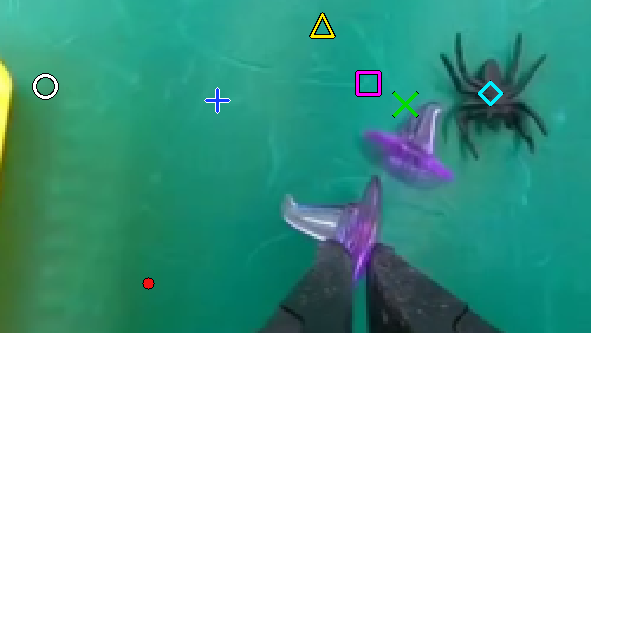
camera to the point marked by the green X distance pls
Its depth is about 13 cm.
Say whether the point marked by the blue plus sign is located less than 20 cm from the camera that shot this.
yep
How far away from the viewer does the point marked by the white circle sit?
Looks like 13 cm.
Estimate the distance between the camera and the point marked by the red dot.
12 cm, roughly.
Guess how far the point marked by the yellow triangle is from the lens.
13 cm from the camera.
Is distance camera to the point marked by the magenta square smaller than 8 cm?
nope
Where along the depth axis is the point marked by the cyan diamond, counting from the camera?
It's roughly 13 cm from the lens.
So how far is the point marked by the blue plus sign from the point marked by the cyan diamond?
I get 7 cm.
